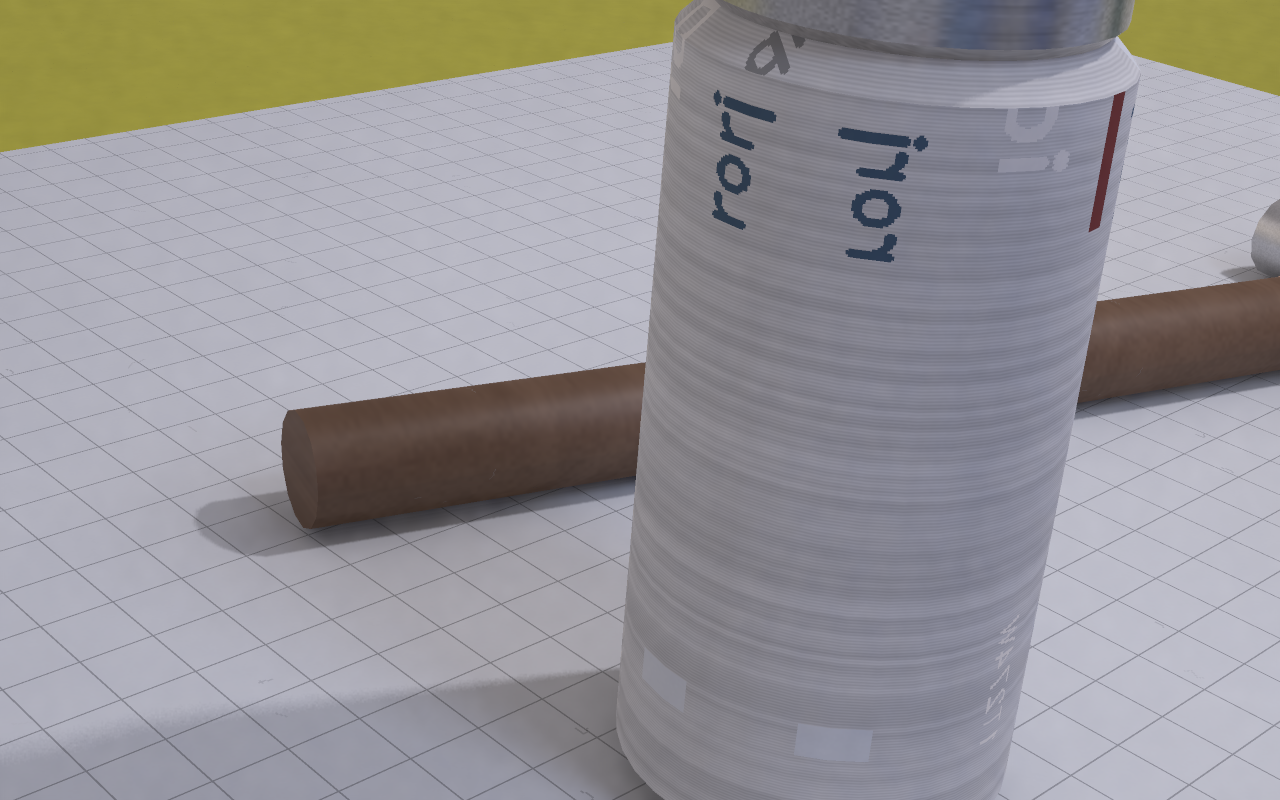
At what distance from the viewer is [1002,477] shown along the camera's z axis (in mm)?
271

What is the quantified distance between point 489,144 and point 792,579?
382 mm

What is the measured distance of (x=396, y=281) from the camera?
51.4 cm

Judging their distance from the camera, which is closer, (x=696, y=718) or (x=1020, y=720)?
(x=696, y=718)

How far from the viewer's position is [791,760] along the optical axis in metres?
0.29

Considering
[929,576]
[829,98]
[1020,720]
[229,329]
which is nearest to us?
[829,98]

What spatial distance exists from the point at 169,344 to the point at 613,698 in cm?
18.1

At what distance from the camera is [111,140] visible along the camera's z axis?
0.60m

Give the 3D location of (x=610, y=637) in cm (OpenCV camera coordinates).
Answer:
(-0.6, 4.5, 35.8)

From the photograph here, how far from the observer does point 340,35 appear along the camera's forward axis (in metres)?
3.75

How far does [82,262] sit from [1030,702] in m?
0.29

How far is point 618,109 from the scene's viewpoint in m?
0.68

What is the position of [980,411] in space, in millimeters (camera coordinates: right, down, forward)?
(48, 2, 264)

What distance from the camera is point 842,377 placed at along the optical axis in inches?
10.22

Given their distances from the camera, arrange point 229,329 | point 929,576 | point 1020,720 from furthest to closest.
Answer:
1. point 229,329
2. point 1020,720
3. point 929,576

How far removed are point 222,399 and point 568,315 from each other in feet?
0.34

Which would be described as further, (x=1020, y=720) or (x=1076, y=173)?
(x=1020, y=720)

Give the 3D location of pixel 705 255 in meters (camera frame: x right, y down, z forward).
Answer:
(0.009, -0.021, 0.266)

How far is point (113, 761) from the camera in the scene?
31.1 cm

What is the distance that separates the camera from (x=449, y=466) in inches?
15.10

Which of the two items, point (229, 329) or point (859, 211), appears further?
point (229, 329)

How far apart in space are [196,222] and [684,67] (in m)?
0.31

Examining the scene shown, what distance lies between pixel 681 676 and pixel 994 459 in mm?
61
